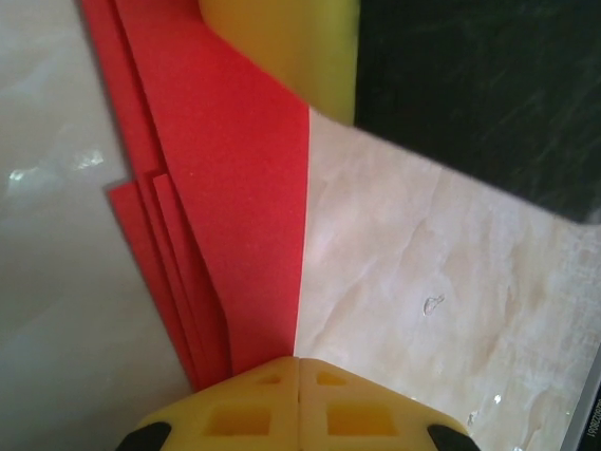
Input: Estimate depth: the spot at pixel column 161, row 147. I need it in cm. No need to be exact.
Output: About 7 centimeters.
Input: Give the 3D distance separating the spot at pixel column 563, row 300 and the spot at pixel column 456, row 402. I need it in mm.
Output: They're about 148 millimeters apart.
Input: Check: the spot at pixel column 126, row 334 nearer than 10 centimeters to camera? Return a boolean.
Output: true
